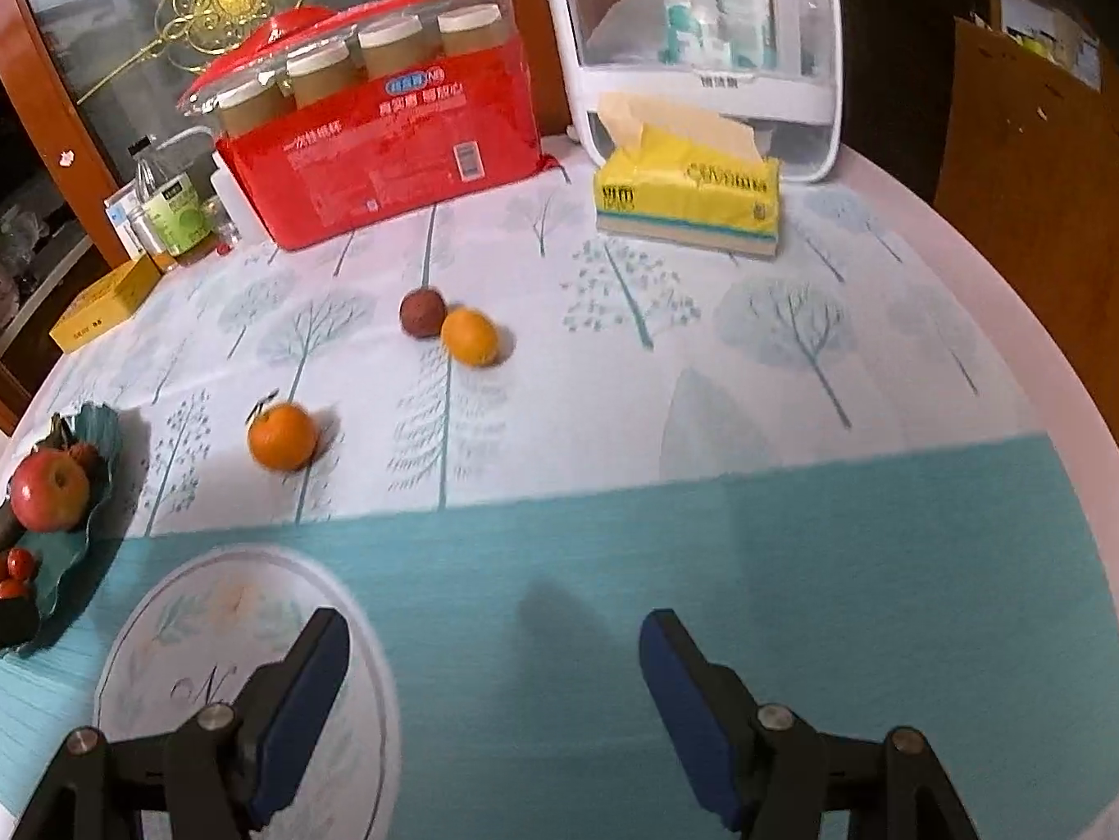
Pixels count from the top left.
<question>Moving the apple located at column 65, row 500 horizontally to reach the smaller orange fruit located at column 279, row 434: right or left?</question>
<answer>Right.</answer>
<question>To place the apple at the smaller smooth yellow-orange fruit located at column 466, row 330, would a person move it down or up in the picture?</question>
<answer>Up.</answer>
<question>For a robot that picked up the smaller smooth yellow-orange fruit located at column 466, row 330, which way would it carry it to reach the smaller orange fruit located at column 279, row 434, left or right in the frame?</question>
<answer>Left.</answer>
<question>Is the smaller smooth yellow-orange fruit located at column 466, row 330 too wide to fit between gripper fingers opened all the way to 0.59 inches? Reply YES or NO.</question>
<answer>YES.</answer>
